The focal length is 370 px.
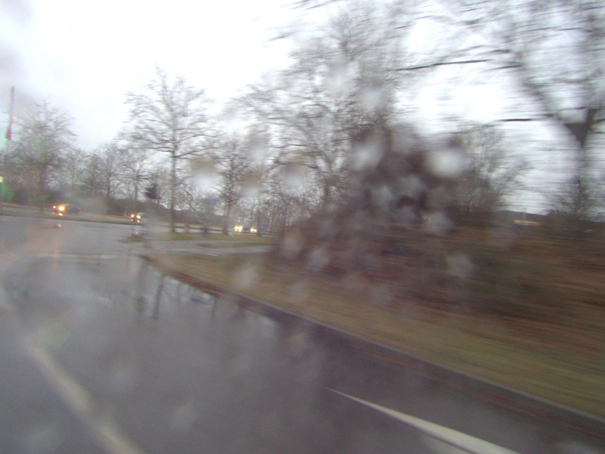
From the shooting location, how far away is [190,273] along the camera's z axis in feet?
33.3

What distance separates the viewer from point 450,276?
843 cm

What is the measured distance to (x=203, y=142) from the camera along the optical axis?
33.1 meters

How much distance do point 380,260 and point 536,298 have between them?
12.7ft

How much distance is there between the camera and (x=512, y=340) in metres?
6.26

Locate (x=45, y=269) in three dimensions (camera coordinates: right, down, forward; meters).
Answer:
(-6.16, 0.99, 8.81)

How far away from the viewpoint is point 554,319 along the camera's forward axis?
261 inches

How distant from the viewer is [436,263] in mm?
9153

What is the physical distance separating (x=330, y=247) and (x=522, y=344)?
6.31 meters

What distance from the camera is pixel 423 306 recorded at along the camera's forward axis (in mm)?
7766

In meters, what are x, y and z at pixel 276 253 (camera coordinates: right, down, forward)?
(-0.93, 0.89, 13.07)

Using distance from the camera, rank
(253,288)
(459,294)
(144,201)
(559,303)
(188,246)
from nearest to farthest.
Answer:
(559,303), (459,294), (253,288), (188,246), (144,201)

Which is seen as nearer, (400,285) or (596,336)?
(596,336)

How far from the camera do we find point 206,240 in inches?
1035

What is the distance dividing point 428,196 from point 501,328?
31.7ft

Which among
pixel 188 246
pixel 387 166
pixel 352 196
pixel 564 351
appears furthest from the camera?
pixel 188 246

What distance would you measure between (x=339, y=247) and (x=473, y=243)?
3918mm

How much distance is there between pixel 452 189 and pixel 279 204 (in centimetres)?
5253

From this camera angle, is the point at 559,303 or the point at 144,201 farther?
the point at 144,201

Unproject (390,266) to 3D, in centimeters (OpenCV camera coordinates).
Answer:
(222, 98, 950)

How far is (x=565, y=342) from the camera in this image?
6.04 m

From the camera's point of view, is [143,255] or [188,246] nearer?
[143,255]

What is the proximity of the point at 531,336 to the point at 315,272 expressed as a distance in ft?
17.7
